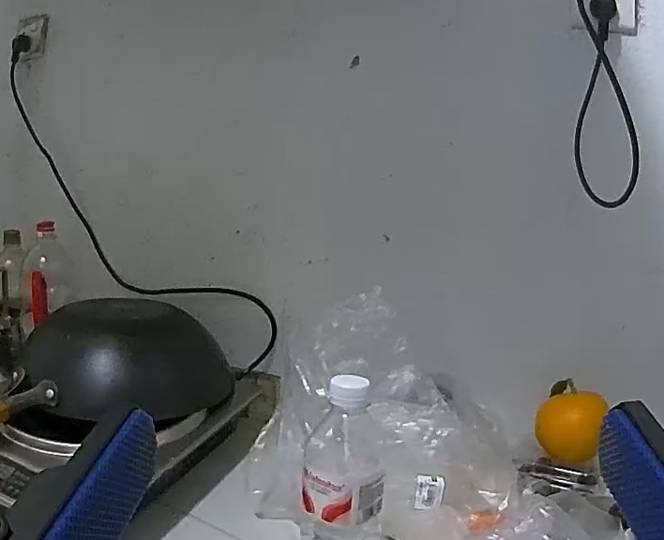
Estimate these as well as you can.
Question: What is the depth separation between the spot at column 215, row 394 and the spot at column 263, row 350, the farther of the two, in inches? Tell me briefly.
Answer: That's about 5.8in.

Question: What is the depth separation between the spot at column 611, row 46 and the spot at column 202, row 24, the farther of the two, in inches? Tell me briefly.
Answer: That's about 7.8in.

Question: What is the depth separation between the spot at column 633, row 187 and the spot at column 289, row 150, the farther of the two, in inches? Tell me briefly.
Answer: That's about 6.8in.

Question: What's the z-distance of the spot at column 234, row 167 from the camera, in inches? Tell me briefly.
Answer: That's 33.3in.

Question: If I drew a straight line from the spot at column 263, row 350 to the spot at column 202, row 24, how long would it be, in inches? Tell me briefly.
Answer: I get 20.3in.

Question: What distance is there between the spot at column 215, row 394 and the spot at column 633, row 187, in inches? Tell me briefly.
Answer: Approximately 23.3in.

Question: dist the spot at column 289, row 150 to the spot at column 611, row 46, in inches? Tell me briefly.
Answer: It comes to 18.4in.

